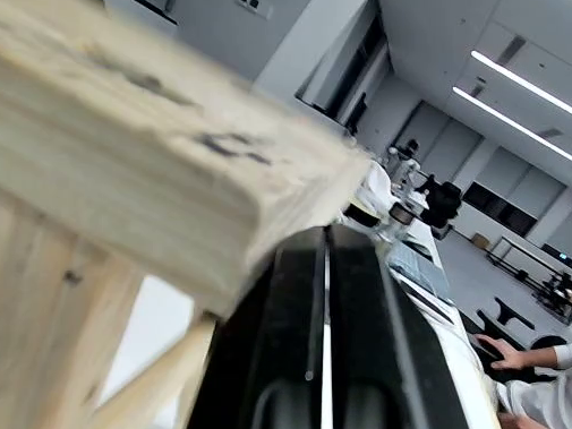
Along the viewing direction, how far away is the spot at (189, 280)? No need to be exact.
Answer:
approx. 8 centimeters
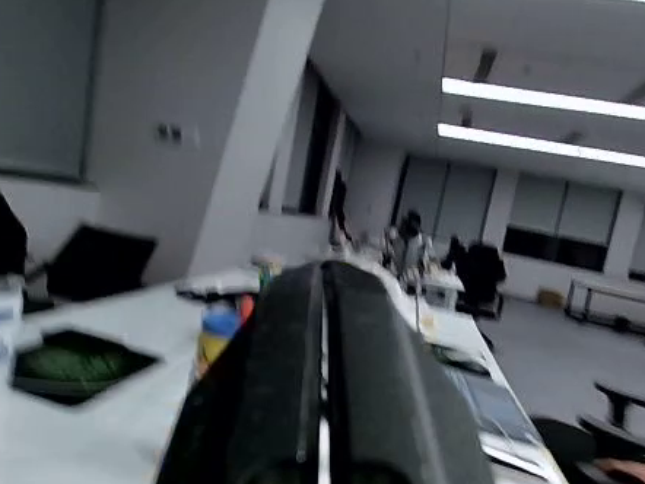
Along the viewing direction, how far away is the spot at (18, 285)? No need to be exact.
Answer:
approx. 66 centimeters
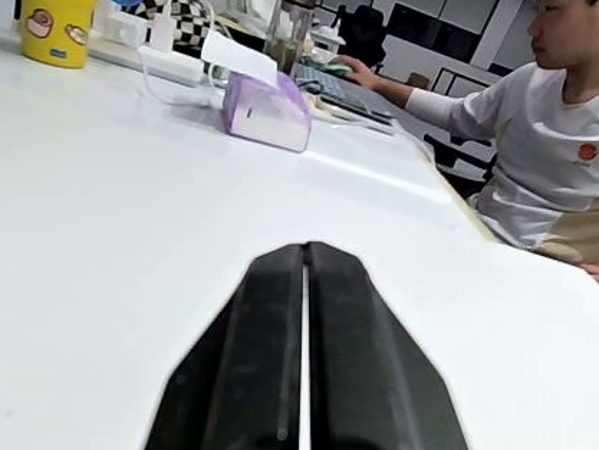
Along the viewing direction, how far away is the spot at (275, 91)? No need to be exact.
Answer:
approx. 50 centimeters
